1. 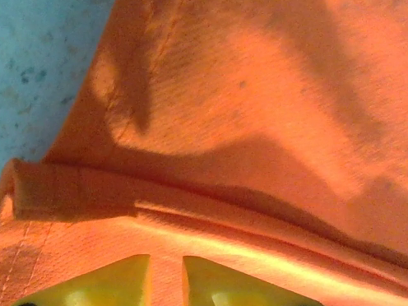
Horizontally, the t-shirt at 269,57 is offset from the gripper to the right.
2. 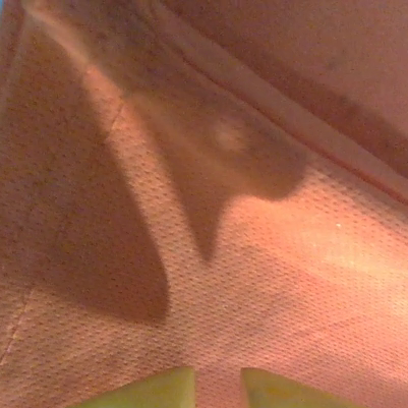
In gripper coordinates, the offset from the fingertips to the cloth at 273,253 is 14 mm to the right, 25 mm up and 20 mm forward.
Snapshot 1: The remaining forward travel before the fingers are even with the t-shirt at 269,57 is 33 mm.
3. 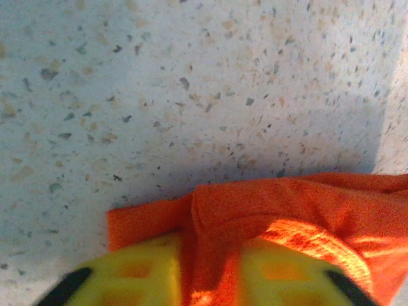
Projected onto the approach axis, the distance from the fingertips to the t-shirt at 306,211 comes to 10 mm.
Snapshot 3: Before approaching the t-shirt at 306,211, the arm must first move 39 mm to the right and 8 mm up.
